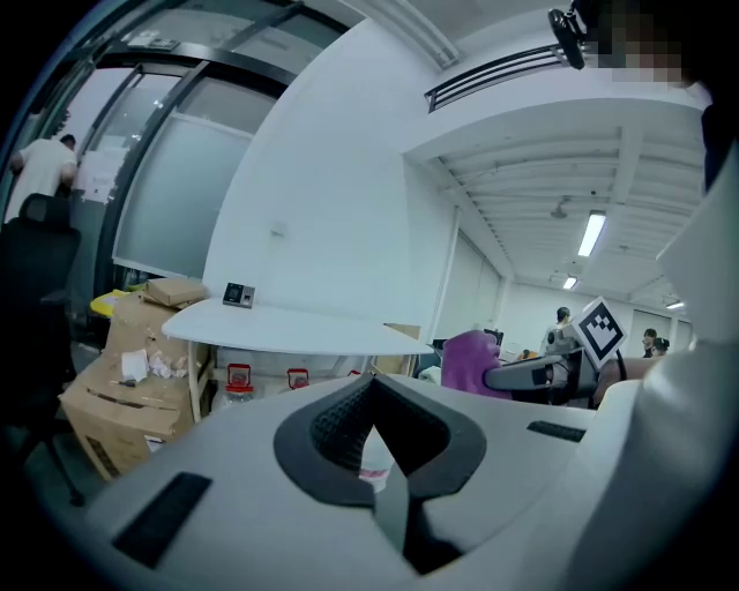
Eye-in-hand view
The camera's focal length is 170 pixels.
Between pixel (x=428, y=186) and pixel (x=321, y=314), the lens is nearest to pixel (x=321, y=314).
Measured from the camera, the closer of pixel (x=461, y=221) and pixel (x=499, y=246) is pixel (x=461, y=221).
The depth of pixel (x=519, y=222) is two hundred forty-two centimetres.
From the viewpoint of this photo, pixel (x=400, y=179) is one hundred fifty-nine centimetres away.
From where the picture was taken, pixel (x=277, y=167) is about ninety-four centimetres away.
